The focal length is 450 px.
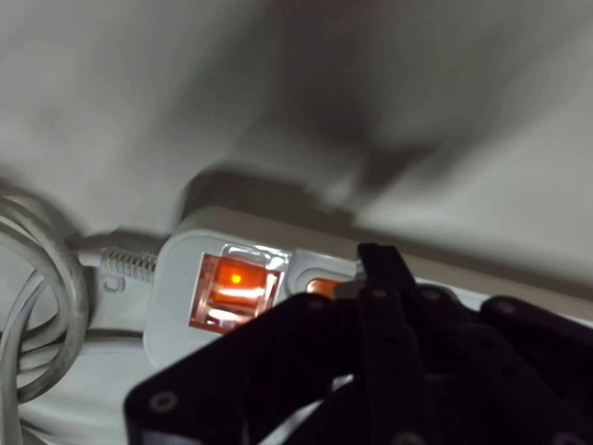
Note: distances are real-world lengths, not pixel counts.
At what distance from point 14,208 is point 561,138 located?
0.255 m

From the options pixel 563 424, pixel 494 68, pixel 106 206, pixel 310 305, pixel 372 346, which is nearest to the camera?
pixel 563 424

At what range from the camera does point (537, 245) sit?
0.227 meters

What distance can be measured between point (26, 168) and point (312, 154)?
13.7cm

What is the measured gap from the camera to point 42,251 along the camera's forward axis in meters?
0.211

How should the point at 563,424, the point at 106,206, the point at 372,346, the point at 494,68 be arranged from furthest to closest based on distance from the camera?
the point at 106,206 > the point at 494,68 > the point at 372,346 > the point at 563,424

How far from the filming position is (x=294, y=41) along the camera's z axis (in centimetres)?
19.9

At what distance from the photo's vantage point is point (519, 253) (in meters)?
0.228

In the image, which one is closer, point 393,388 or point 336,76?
point 393,388

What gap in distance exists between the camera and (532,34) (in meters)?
0.197

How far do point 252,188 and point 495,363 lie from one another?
0.488 feet

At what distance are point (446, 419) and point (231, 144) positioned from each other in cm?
16.0

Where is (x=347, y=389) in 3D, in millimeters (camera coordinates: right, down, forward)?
(10, 34, 93)

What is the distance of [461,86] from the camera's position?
8.03 inches

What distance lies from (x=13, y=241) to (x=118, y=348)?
0.076 metres

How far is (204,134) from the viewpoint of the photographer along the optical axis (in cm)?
21.2

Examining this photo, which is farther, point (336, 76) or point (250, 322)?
point (336, 76)

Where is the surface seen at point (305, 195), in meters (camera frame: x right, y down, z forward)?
(0.004, -0.013, 0.220)

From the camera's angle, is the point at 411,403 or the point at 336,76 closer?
the point at 411,403

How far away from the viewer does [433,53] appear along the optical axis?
0.200m

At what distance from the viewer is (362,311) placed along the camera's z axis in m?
0.118

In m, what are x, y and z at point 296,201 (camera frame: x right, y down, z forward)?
(0.000, -0.010, 0.221)

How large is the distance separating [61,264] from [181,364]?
0.145 metres
